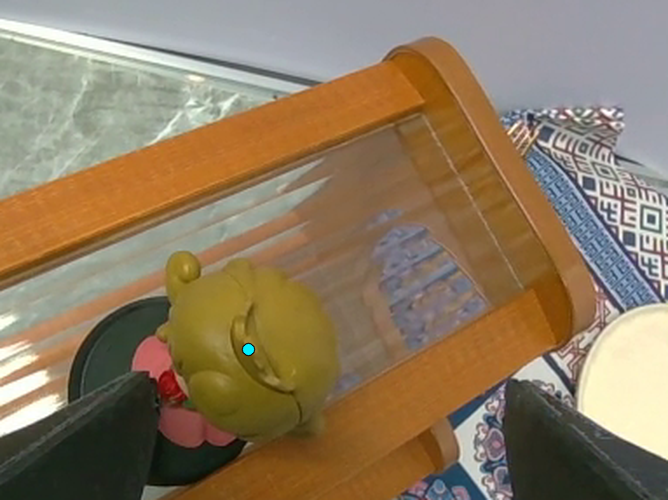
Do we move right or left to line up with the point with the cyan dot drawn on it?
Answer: Easy: left.
